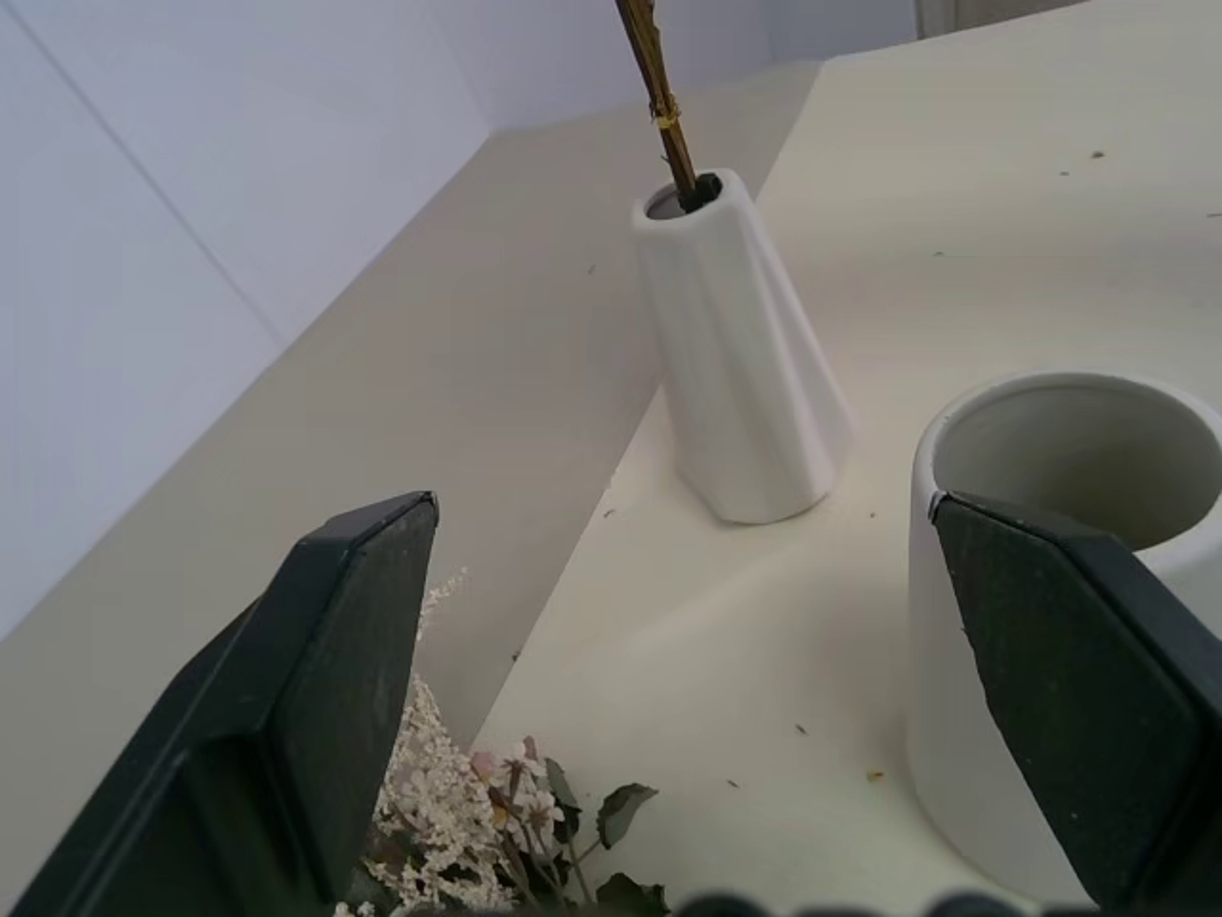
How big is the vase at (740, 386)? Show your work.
True span: about 15.0 cm
Edge pixels: (661, 188), (792, 516)
Span in pixels = sqrt((792 - 661)^2 + (516 - 188)^2) = 353 px
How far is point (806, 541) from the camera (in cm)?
32.6
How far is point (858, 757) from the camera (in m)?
0.253
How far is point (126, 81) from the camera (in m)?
0.563
